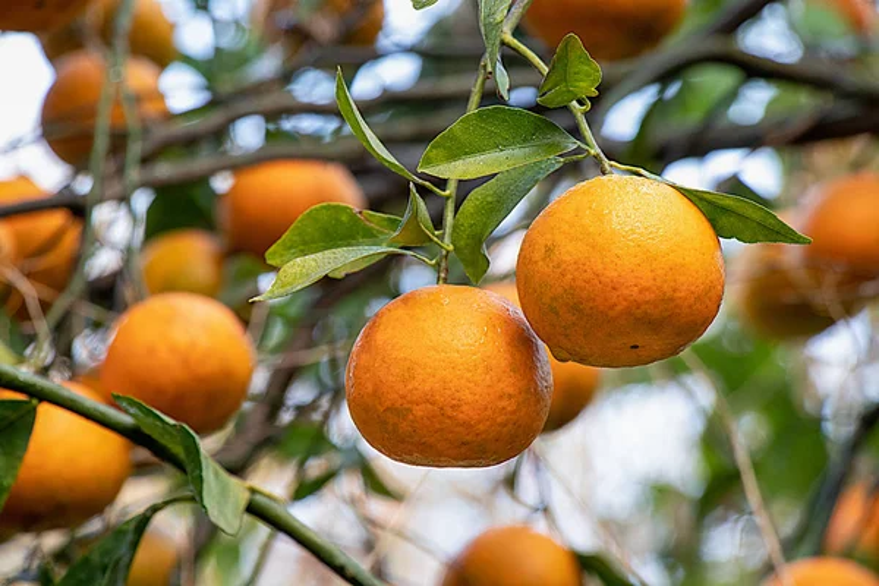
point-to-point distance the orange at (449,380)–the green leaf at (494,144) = 7.9 cm.
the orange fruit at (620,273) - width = 6.6 cm.
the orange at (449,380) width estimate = 6.7 cm.
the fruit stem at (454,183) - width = 0.3 cm.
